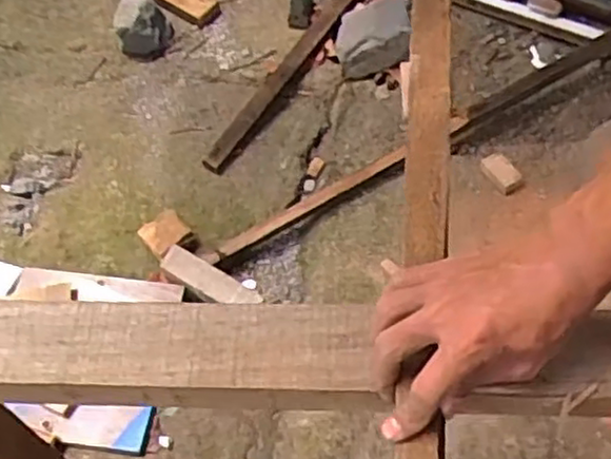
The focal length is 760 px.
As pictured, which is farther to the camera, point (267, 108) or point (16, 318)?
point (267, 108)

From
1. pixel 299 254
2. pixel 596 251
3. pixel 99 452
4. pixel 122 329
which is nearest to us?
pixel 596 251

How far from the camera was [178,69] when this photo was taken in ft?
4.33

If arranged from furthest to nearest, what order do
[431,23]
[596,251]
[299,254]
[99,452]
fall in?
1. [299,254]
2. [99,452]
3. [431,23]
4. [596,251]

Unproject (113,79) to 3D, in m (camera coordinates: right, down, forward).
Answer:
(-0.335, -0.261, 1.324)

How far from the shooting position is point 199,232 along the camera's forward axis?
1150 mm

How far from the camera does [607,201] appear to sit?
1.290ft

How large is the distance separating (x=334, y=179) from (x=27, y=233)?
1.594ft

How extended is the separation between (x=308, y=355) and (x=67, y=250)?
770 mm

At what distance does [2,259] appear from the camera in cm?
115.4

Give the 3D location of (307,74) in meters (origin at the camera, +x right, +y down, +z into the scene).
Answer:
(0.003, -0.266, 1.299)

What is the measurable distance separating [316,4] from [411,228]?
3.002ft

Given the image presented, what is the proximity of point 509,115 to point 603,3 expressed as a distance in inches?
12.49

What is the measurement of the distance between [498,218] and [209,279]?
0.44 meters

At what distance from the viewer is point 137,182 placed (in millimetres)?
1219

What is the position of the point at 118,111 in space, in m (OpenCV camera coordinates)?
(-0.317, -0.200, 1.289)

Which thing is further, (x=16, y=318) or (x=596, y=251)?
(x=16, y=318)

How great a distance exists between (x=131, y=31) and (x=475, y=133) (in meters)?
0.60

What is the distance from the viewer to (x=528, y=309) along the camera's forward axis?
416 millimetres

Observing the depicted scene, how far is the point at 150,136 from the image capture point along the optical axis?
49.55 inches

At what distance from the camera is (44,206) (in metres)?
1.21

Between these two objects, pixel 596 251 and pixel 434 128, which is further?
pixel 434 128

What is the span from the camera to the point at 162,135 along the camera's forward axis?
1257 mm
